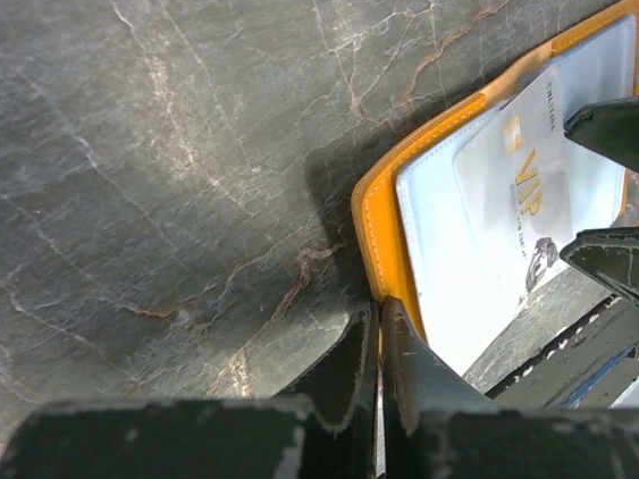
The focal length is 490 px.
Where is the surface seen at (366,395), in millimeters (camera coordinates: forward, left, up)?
(78, -8, -25)

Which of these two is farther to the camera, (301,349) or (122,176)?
(301,349)

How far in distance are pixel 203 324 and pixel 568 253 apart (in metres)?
0.106

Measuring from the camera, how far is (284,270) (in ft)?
0.434

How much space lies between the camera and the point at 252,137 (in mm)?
114

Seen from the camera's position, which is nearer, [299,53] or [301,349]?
[299,53]

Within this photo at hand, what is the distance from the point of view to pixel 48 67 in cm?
9.0

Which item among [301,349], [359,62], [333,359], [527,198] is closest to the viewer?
[333,359]

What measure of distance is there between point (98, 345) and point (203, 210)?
3.6cm

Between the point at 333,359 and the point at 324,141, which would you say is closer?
the point at 333,359

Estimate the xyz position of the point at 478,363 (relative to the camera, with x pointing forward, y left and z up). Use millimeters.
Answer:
(211, -71, -56)

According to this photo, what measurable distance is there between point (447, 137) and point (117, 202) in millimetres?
87

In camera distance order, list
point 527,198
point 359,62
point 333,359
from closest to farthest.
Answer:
point 333,359 → point 359,62 → point 527,198

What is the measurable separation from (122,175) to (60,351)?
3.9cm

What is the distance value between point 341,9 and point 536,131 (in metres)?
0.087

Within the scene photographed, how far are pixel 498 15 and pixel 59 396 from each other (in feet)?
0.499

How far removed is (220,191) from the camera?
0.115m

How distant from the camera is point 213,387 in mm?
133

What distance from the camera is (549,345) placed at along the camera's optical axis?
25.1 centimetres

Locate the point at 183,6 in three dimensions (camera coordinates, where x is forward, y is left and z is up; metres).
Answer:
(0.097, 0.025, 0.044)

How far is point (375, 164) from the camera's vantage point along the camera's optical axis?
0.448ft

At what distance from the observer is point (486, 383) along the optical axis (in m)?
0.222

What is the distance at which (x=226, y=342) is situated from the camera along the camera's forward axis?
13.0cm
